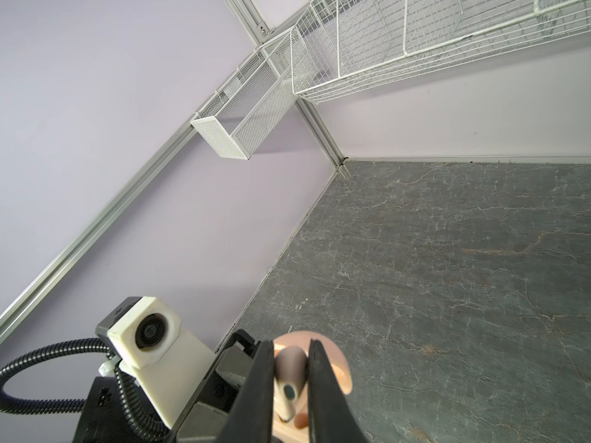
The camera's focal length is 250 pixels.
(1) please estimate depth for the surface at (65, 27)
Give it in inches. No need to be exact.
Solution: 17 inches
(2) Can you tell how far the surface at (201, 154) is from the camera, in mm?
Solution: 588 millimetres
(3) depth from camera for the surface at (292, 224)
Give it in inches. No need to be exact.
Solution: 30 inches
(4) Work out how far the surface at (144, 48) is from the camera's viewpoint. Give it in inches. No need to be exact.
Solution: 19 inches
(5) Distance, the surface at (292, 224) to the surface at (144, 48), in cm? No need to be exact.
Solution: 53 centimetres
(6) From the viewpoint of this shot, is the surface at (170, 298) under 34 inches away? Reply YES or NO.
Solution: YES
